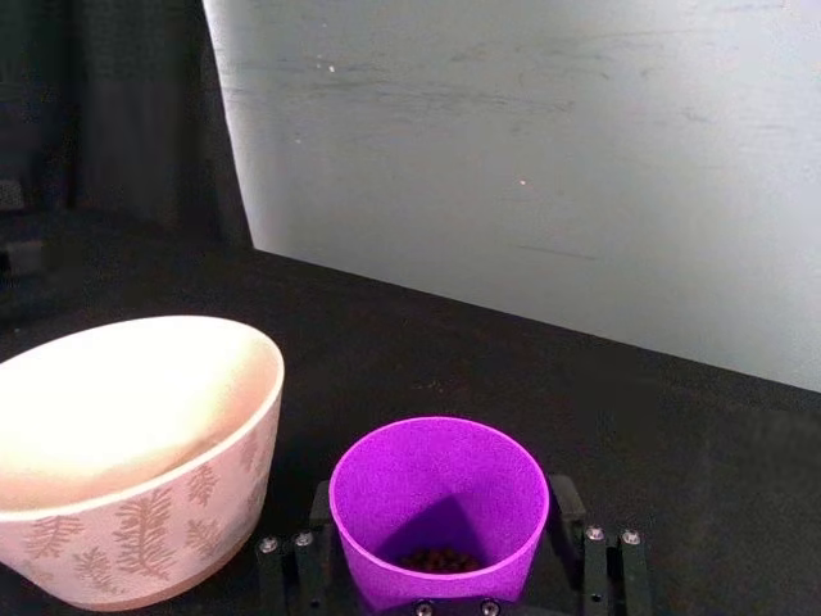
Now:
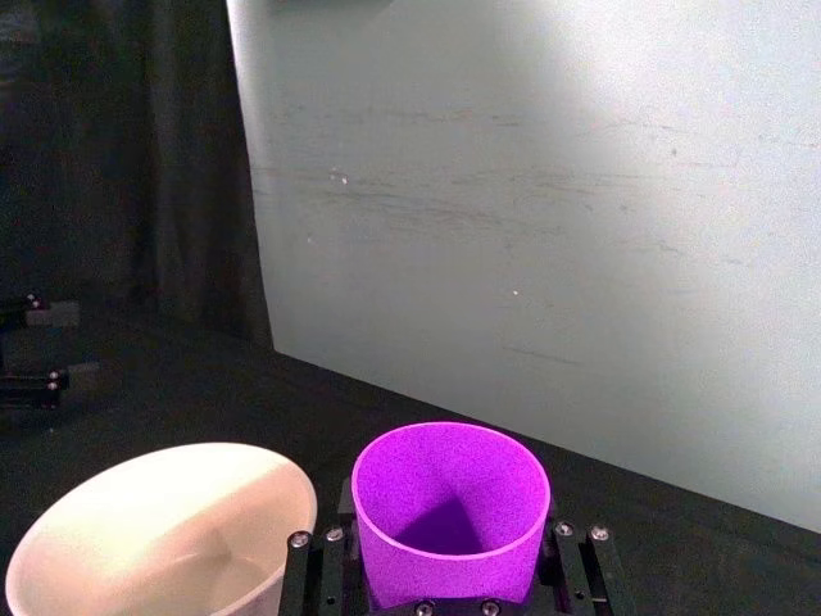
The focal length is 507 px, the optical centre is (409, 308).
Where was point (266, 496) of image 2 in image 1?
[234, 372]
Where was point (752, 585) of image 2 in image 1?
[791, 455]
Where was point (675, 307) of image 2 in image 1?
[700, 186]
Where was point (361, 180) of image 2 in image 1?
[349, 66]
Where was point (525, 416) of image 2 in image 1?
[534, 317]
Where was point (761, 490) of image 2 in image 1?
[784, 381]
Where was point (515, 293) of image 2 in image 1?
[522, 183]
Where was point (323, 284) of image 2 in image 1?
[317, 189]
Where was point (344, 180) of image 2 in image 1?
[331, 68]
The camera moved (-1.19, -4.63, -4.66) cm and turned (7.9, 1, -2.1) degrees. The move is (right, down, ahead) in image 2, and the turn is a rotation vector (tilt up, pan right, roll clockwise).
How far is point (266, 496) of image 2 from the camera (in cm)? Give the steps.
Same point in image 1: (234, 372)
Lens distortion: small
With the camera's turn undone = (234, 372) rotated by (-7.9, -1, 2.1) degrees = (216, 438)
Parallax in y = 438 - 496 = -58 px
Pixels from centre = 438 - 308 = 130 px
Depth = (focal length × move down - pixels from centre × move ahead) / parallax = (507 × (-4.63) - 130 × (-4.66)) / (-58) = (-2347.41 - (-605.8)) / (-58) = -1741.61 / (-58) = 30.0 cm
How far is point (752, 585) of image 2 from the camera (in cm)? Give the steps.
Same point in image 1: (791, 455)
Lens distortion: small
With the camera's turn undone = (791, 455) rotated by (-7.9, -1, 2.1) degrees = (790, 547)
Parallax in x = 790 - 752 = 38 px
Pixels from centre = 790 - 409 = 381 px
Depth = (focal length × move right - pixels from centre × move ahead) / parallax = (507 × (-1.19) - 381 × (-4.66)) / 38 = (-603.33 - (-1775.46)) / 38 = 1172.13 / 38 = 30.8 cm
